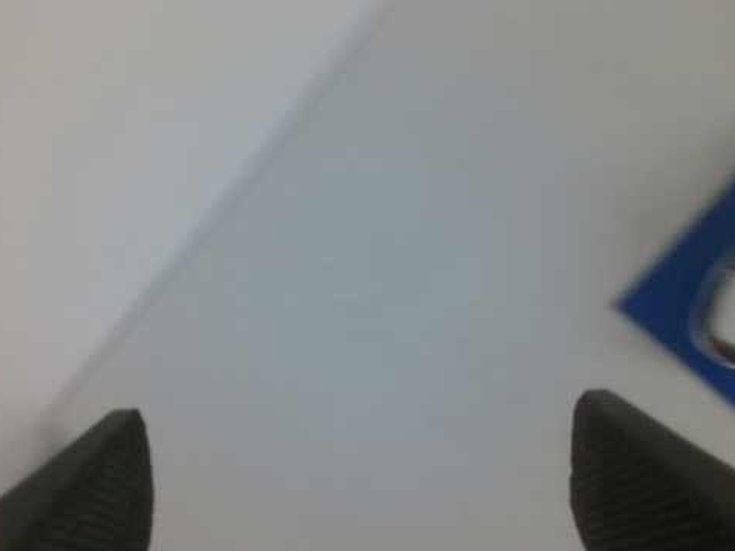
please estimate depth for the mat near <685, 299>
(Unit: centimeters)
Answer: About 42.9 cm.
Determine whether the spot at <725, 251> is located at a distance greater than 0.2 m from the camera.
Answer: Yes.
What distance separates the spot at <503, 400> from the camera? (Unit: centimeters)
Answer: About 45.8 cm.
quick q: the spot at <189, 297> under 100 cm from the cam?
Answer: Yes.
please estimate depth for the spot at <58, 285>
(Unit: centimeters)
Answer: About 53.5 cm.
